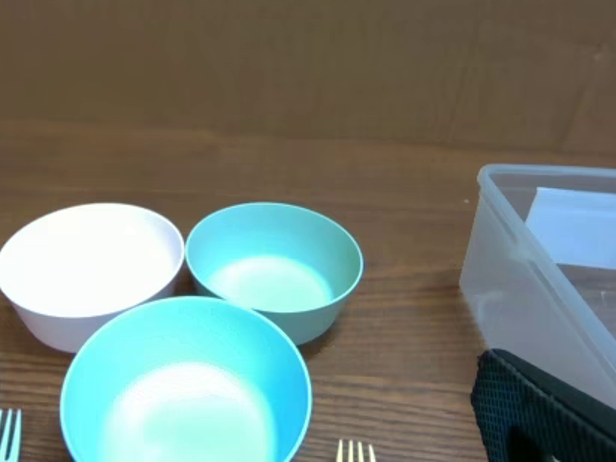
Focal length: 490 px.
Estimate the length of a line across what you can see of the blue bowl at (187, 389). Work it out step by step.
Physical size ≈ 11.9 cm
Edges: (65, 379), (308, 379)
Size in the image = 308 - 65 = 243 px
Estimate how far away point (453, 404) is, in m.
0.29
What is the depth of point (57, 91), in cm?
61.3
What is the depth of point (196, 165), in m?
0.54
